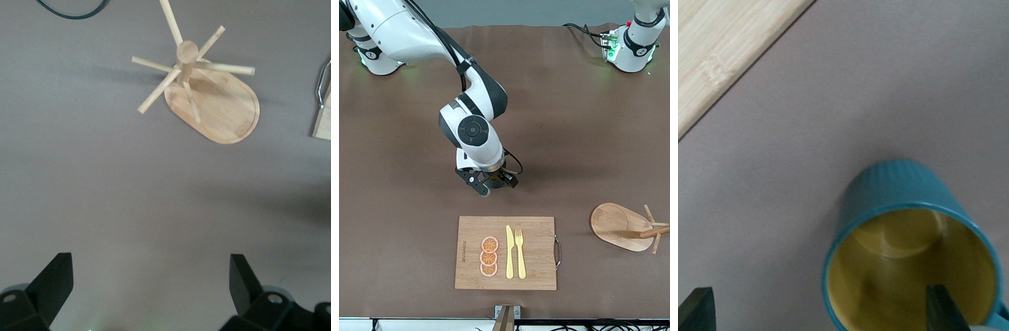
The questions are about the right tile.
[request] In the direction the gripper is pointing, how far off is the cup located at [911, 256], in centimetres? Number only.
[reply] 7.9
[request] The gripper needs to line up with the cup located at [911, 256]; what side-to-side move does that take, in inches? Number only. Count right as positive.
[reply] 2.2
